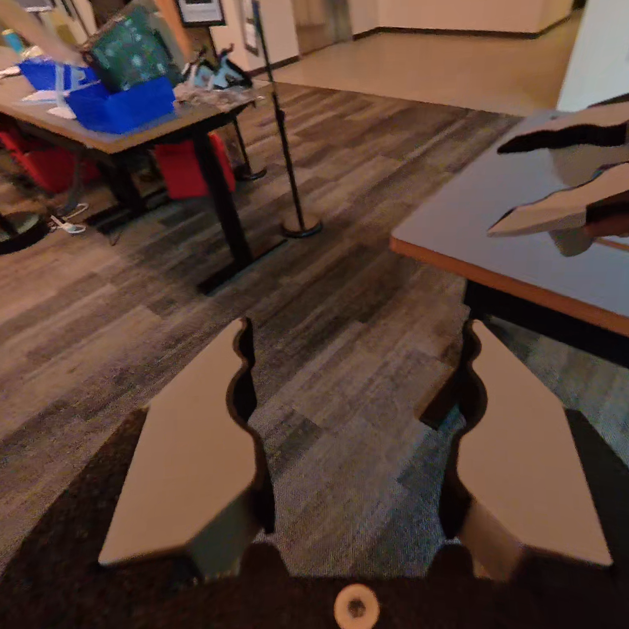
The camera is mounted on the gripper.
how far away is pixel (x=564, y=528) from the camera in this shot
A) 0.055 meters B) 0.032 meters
A)

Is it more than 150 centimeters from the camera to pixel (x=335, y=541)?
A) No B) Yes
A)

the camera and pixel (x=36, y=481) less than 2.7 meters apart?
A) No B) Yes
B)

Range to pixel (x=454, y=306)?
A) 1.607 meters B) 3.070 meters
A)

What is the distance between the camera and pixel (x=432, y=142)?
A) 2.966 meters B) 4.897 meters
A)

